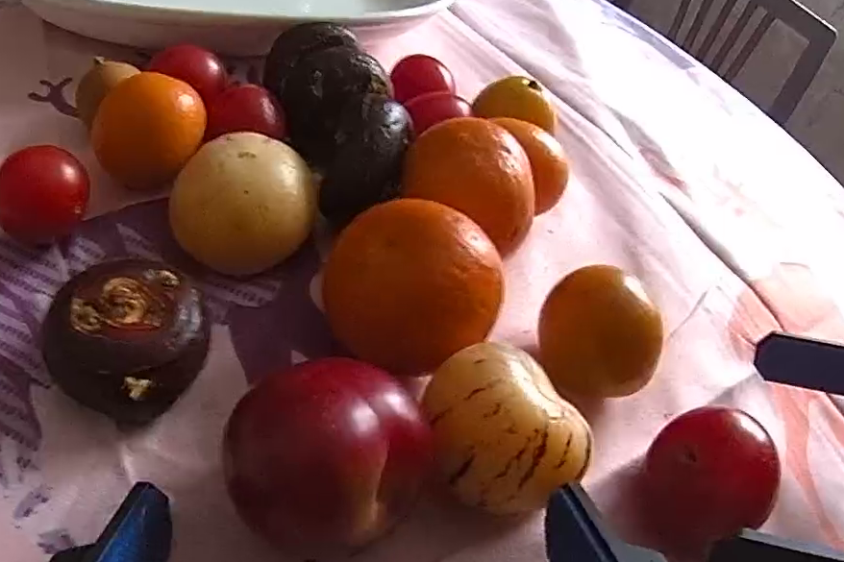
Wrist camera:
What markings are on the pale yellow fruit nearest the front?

It has dark, broken streaks running along its skin.

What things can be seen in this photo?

There are red, orange, yellow and dark fruits on a patterned cloth, a white dish, part of a chair, and dark gripper parts at the edges.

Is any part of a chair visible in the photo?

Yes, part of a chair with a slatted back is visible in the top right corner.

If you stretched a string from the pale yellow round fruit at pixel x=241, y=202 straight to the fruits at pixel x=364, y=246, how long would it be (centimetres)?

3.5 cm

